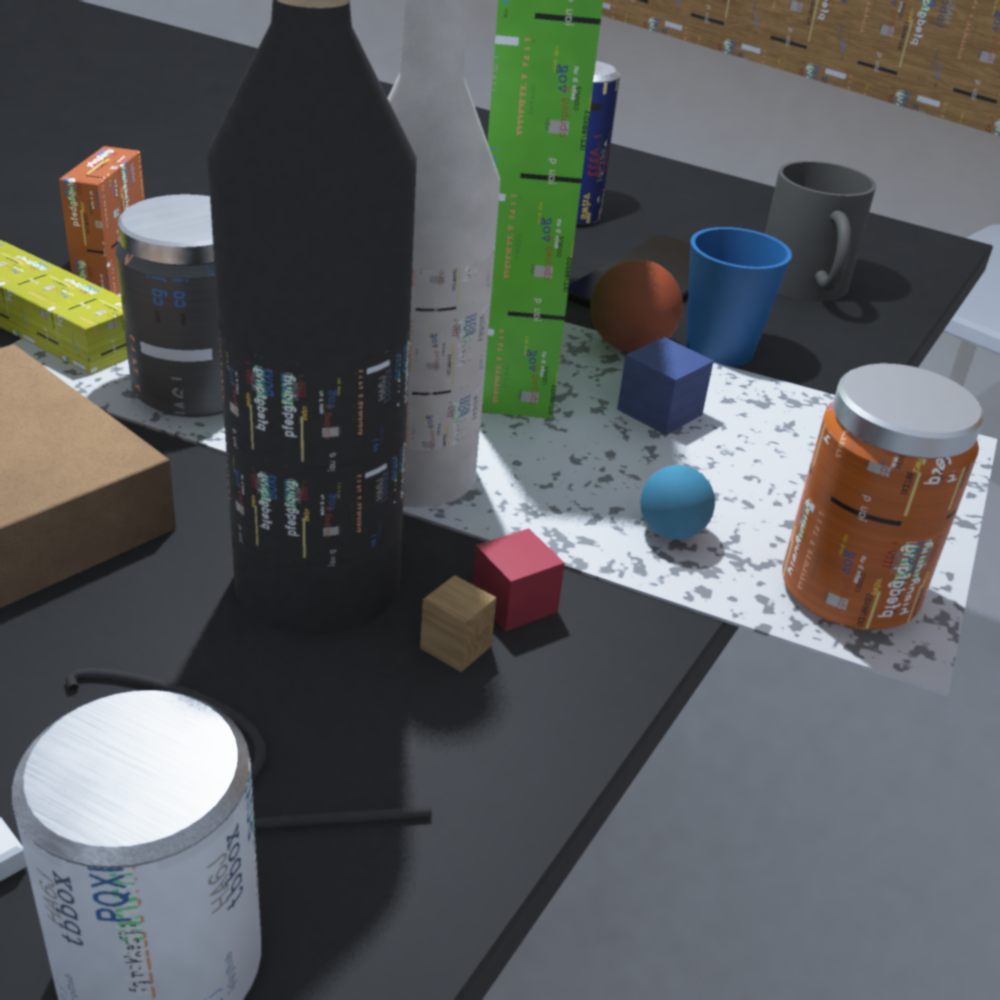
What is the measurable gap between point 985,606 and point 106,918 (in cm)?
174.2

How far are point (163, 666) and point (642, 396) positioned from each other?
0.364m

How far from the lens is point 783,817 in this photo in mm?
1488

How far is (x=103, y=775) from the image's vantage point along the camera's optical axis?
0.379 meters

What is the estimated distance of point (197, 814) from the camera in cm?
36.9

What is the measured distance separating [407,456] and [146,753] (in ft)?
1.027

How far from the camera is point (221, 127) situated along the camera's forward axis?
0.487 m

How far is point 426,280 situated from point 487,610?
0.173 meters

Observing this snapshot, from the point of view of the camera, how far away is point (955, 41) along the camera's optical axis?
3925mm

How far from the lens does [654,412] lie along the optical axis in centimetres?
78.3

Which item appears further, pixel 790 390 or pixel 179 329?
pixel 790 390

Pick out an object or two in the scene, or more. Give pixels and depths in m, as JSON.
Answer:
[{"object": "jar", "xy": [881, 495], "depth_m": 0.582}, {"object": "block", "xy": [519, 577], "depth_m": 0.600}]

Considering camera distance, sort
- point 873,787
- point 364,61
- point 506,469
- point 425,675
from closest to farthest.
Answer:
point 364,61 → point 425,675 → point 506,469 → point 873,787

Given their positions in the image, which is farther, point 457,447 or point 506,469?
point 506,469

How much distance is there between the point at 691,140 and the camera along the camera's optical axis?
364.5 cm

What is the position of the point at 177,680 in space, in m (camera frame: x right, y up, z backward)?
(-0.154, -0.086, -0.569)

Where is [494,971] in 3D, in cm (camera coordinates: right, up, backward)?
(-0.2, -18.8, -47.5)

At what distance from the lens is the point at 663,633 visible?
624 mm
